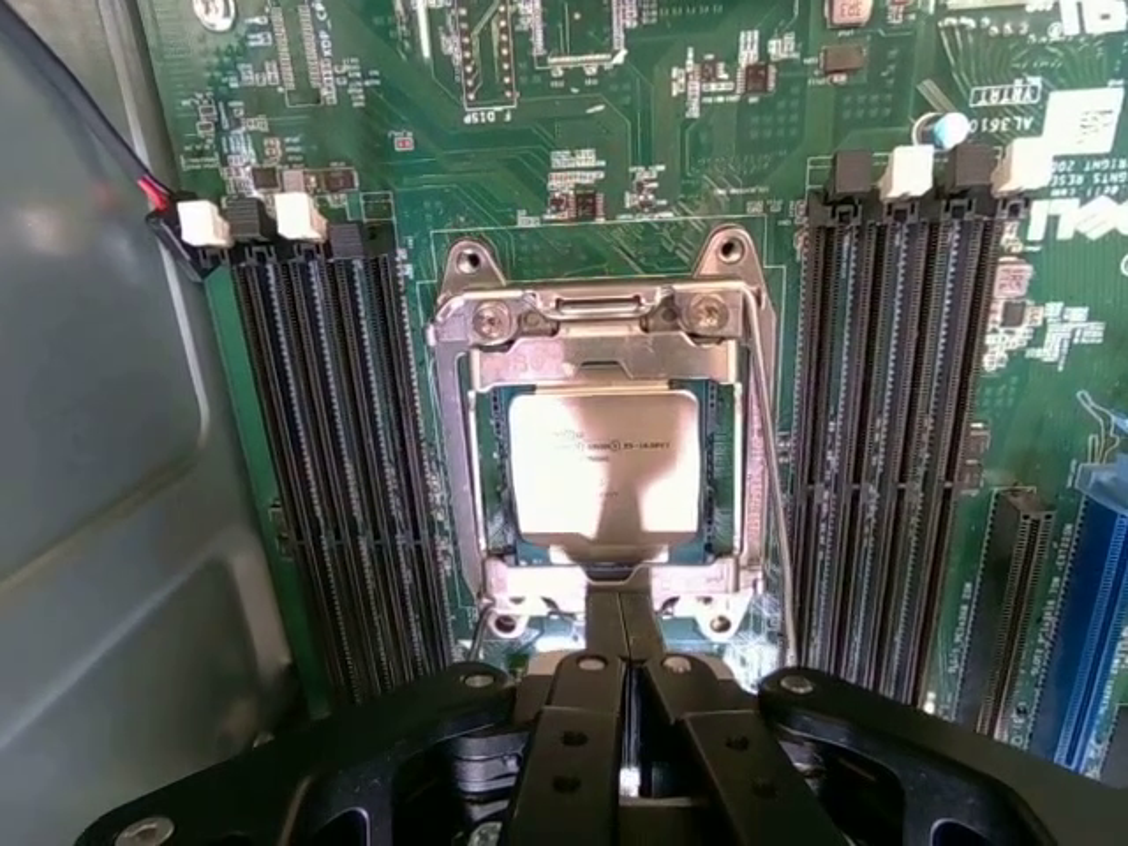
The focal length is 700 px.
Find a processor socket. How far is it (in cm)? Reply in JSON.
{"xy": [605, 445], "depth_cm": 15.8}
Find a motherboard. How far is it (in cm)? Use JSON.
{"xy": [906, 163], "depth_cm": 12.3}
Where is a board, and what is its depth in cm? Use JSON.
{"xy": [445, 118], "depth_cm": 14.4}
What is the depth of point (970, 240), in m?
0.139
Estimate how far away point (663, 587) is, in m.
0.172
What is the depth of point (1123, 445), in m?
0.154
